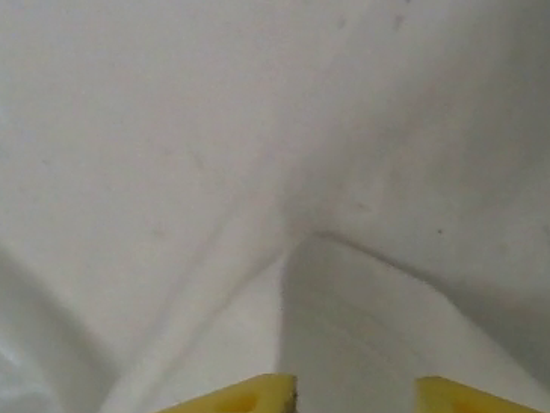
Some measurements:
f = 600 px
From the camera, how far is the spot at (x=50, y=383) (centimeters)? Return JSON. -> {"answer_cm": 20.5}
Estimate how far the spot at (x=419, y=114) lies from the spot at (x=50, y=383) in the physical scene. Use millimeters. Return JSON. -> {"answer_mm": 155}
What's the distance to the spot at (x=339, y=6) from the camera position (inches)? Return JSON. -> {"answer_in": 4.5}
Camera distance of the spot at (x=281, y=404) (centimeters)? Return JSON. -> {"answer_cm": 8.3}
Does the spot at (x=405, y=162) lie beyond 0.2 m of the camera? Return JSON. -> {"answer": false}
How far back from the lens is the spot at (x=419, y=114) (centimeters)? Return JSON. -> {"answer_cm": 11.5}
